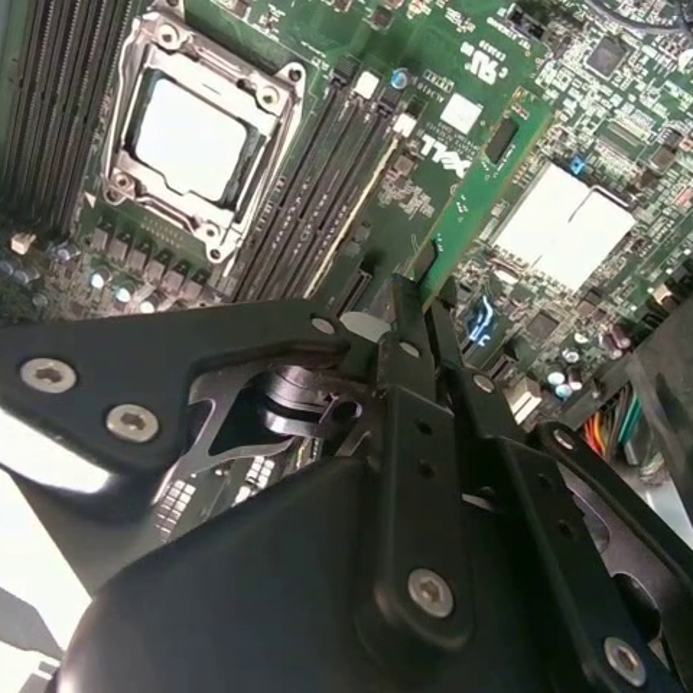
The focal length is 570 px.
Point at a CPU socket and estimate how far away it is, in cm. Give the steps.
Location: (205, 123)
Edge pixels: (161, 215), (224, 50)
Apparent size = sqrt((224 - 161)^2 + (215 - 50)^2) = 177 px
Actual size: about 8.1 cm
Distance from the camera = focal length * actual size / apparent size = 570 * 8.1 / 177 = 26.1 cm
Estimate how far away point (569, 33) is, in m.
0.214
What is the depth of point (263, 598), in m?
0.064
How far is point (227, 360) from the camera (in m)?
0.095
